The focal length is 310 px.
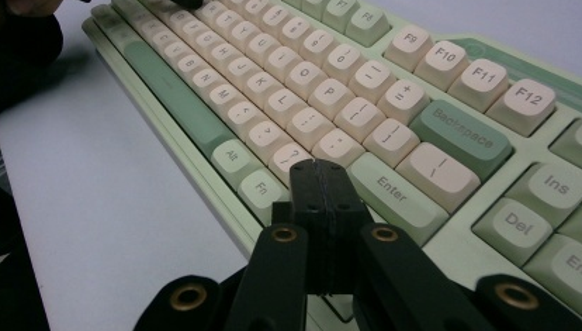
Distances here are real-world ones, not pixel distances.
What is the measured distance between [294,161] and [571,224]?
100 mm

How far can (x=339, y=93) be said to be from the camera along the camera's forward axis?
5.78 inches

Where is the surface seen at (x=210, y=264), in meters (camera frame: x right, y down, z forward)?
(-0.039, 0.047, 0.147)

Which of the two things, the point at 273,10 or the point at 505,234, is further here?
the point at 273,10

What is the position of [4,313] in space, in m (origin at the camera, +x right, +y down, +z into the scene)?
(-0.191, 0.099, 0.202)

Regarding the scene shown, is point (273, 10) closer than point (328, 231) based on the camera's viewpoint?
No

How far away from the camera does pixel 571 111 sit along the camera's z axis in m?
0.124

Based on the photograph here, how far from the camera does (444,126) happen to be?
125 mm

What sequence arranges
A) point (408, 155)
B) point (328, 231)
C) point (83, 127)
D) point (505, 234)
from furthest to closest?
point (83, 127)
point (408, 155)
point (505, 234)
point (328, 231)

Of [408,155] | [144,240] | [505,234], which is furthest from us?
[144,240]

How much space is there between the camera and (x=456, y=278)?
10.6 cm

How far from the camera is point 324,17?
0.581ft

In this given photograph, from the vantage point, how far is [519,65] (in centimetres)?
13.8

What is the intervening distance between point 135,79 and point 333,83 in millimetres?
128

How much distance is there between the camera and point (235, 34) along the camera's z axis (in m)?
0.186

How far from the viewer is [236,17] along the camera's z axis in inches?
7.60

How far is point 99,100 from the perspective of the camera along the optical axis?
22.4 cm

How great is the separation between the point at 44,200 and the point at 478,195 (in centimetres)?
23.3

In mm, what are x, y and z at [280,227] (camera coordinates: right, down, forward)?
(-3, 15, 73)

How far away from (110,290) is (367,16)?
192mm

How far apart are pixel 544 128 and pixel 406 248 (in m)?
0.103

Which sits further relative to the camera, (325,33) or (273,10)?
(273,10)

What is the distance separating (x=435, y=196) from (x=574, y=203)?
0.137 ft
